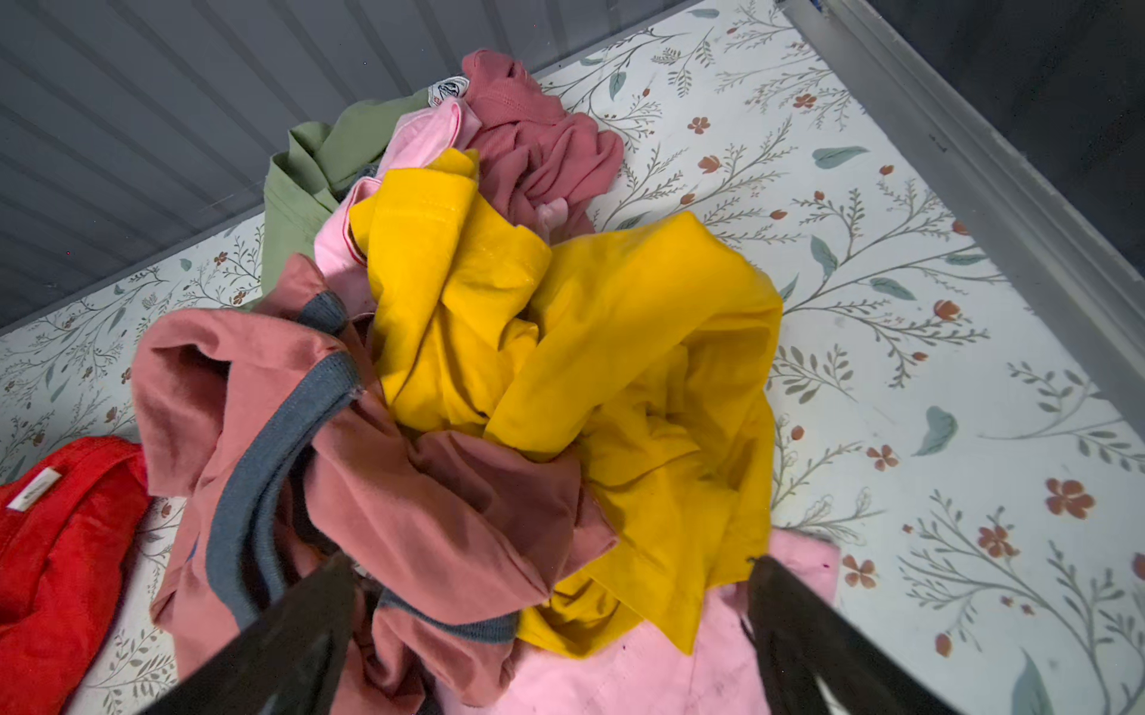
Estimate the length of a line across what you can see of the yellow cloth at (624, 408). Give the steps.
Physical size ≈ 20.1 cm
Edges: (387, 396), (772, 417)
Size in the image = √((772 − 387)² + (417 − 396)²) = 386 px
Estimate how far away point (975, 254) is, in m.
0.23
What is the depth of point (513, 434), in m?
0.20
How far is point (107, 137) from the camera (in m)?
0.41
